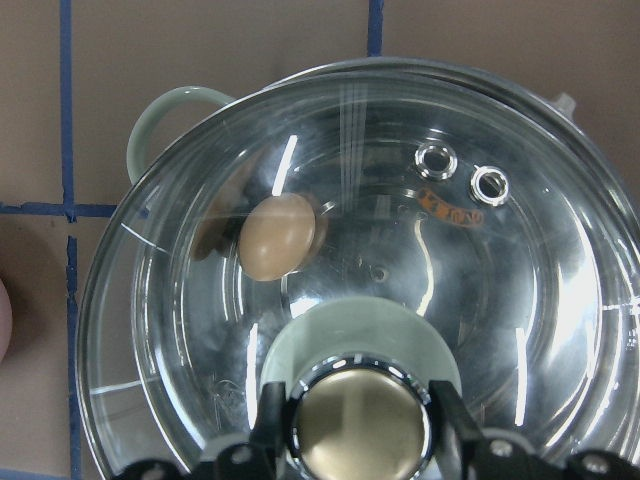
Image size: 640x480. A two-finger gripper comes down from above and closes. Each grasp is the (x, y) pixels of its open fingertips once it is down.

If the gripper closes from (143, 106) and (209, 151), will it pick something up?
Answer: Yes

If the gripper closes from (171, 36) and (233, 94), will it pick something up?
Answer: No

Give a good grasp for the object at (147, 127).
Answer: [[139, 174], [237, 75]]

